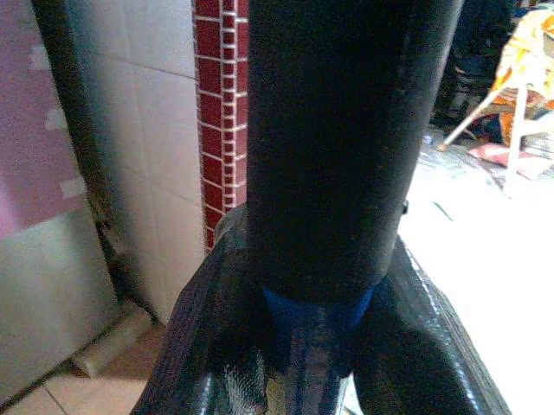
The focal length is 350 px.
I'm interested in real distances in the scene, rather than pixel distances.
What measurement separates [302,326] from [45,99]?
690 millimetres

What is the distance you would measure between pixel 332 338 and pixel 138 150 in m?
0.69

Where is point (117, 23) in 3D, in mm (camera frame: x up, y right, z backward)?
(290, -258, -567)

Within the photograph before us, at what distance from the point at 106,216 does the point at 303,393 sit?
954 millimetres

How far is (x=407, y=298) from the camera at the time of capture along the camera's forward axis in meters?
0.06

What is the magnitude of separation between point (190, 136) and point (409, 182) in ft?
1.76

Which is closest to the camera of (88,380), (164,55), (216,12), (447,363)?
(447,363)

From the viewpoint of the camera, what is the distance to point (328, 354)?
0.07 meters

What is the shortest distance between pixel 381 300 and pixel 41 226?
29.73 inches

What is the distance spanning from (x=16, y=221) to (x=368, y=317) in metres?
0.73

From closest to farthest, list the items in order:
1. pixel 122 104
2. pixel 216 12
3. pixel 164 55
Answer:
1. pixel 216 12
2. pixel 164 55
3. pixel 122 104

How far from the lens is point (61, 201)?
0.67 meters

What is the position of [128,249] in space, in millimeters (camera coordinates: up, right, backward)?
(-121, -385, -910)

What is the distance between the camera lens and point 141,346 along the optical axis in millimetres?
922

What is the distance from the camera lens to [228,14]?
0.42 metres

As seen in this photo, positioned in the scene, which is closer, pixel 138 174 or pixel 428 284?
pixel 428 284

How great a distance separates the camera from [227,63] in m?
0.45

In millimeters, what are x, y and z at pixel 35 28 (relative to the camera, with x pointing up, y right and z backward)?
(272, -376, -548)

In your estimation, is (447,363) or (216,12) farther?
(216,12)

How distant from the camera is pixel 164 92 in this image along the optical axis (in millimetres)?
558

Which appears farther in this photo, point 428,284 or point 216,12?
point 216,12

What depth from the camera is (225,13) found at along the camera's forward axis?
42.3cm

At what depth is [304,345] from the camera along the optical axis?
0.06 metres
